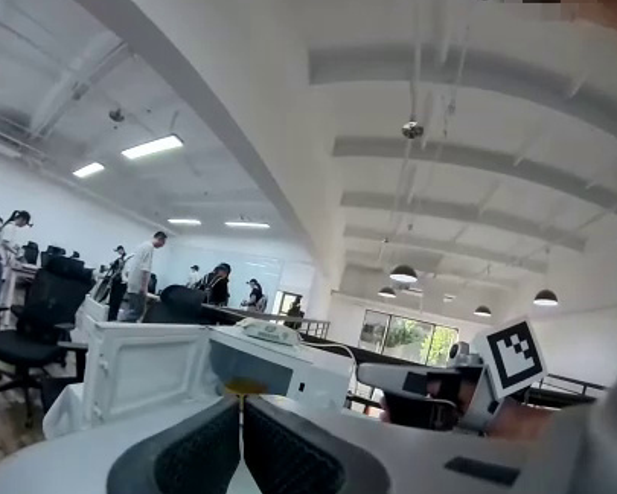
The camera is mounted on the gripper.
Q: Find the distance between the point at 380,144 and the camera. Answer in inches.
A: about 143.1 in
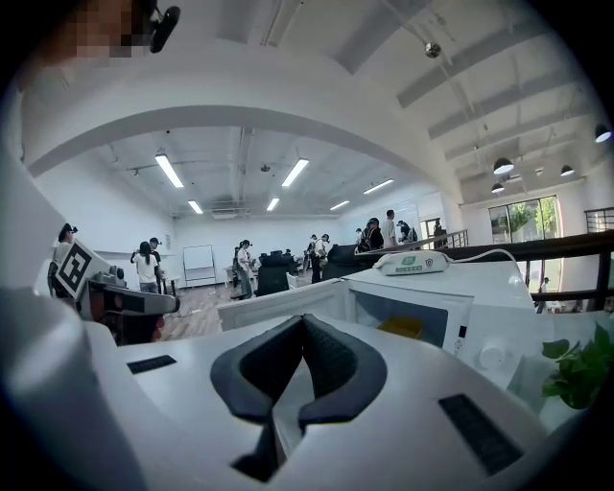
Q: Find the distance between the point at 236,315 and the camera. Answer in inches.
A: about 11.5 in
